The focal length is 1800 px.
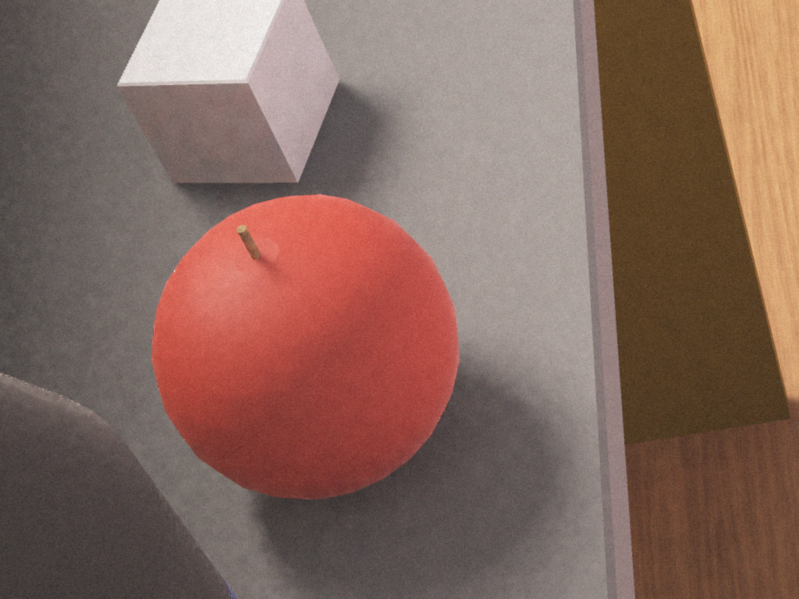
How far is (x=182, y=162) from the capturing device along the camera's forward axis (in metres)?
0.575

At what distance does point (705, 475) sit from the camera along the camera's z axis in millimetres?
1276

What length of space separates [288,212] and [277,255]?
1.6 cm

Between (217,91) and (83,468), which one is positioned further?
(217,91)

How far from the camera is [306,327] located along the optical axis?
43.3 cm

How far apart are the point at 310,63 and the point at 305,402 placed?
0.172 metres

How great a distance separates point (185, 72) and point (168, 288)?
10.8 centimetres

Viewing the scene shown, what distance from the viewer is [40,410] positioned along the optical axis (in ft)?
0.820

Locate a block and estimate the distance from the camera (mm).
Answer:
[230, 89], 540 mm

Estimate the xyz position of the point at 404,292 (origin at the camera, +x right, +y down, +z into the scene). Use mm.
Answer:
(1, -2, 445)

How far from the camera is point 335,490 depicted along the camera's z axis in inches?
17.96

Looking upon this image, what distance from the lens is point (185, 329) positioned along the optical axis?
445 millimetres

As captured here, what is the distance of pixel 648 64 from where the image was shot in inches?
40.66

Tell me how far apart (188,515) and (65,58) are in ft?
0.719

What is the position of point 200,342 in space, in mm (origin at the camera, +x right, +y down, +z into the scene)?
(-49, 10, 441)

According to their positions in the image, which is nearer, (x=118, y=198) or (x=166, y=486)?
(x=166, y=486)

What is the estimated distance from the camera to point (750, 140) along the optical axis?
146.8cm

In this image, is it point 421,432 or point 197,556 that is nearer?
point 197,556
